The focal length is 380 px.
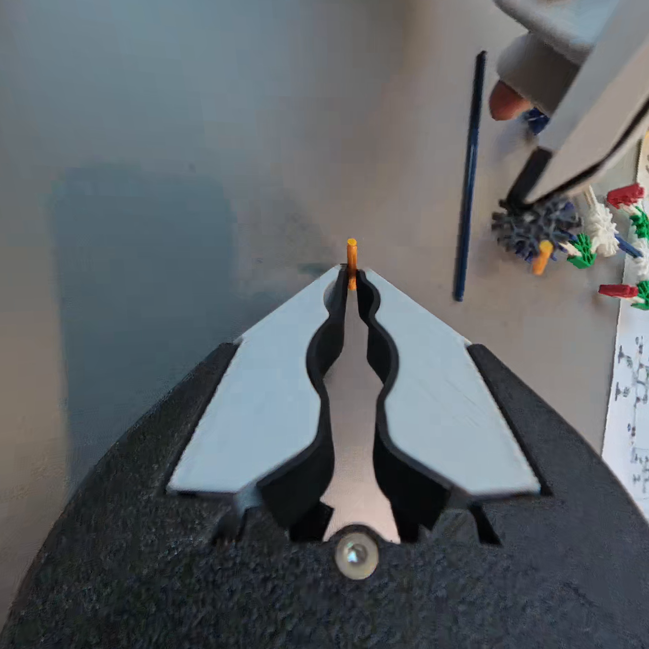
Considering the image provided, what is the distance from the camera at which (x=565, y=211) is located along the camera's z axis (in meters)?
0.189

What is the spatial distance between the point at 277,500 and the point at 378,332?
0.049m

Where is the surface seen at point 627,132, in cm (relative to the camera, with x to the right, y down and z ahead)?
(9.3, -5.9, 10.6)

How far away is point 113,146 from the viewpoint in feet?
0.379

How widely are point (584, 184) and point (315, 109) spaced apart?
0.332 ft

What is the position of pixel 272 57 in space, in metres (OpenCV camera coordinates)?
(-0.018, -0.098, 0.139)

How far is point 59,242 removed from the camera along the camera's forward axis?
0.110 meters

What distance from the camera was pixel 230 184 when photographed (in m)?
0.133

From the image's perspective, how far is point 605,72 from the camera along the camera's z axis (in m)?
0.088

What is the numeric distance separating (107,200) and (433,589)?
12.3cm

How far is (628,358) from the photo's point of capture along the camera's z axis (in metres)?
0.312

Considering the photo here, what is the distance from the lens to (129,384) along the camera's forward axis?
0.120 metres

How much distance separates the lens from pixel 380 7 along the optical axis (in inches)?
6.41

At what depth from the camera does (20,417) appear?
0.108 meters

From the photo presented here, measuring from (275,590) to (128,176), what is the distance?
0.379 ft

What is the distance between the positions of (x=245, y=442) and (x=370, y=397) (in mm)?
101

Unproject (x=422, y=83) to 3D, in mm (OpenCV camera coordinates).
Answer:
(49, -117, 177)

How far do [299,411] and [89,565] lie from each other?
3.9 cm
